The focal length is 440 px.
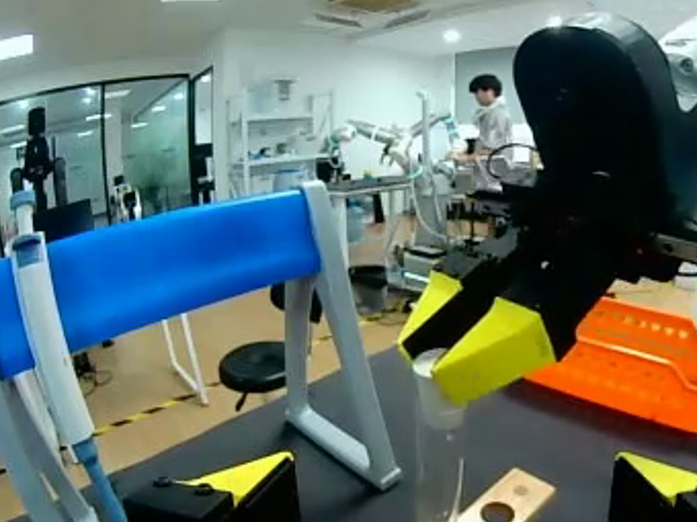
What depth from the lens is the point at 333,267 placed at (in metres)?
0.353

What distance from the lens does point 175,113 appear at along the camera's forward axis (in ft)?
17.979

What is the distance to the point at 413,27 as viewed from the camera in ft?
14.627

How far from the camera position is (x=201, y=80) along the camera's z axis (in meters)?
5.348

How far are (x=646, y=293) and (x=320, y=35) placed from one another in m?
4.638

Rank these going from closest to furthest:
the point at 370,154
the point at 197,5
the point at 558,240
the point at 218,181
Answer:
the point at 558,240 → the point at 197,5 → the point at 218,181 → the point at 370,154

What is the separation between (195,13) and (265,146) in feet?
5.785

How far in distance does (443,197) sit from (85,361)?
105.91 inches

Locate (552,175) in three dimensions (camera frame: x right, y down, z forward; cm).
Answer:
(9.1, -4.1, 18.1)

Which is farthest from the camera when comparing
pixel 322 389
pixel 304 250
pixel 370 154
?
pixel 370 154

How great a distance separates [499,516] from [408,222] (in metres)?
5.254

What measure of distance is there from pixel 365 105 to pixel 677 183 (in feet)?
18.957

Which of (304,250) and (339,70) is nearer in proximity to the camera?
(304,250)

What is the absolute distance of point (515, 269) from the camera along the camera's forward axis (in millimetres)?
177

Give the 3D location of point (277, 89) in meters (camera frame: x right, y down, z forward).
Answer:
(-0.853, -1.891, 4.537)

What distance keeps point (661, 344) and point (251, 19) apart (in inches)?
193.51

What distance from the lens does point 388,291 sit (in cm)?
306.5

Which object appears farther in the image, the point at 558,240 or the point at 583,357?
the point at 583,357

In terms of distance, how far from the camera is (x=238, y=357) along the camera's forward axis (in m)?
1.538

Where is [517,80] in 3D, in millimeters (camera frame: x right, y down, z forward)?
(70, -81, 169)

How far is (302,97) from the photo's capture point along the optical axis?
196.72 inches

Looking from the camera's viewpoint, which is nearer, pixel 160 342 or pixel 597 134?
pixel 597 134

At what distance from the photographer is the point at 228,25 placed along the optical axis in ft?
14.152
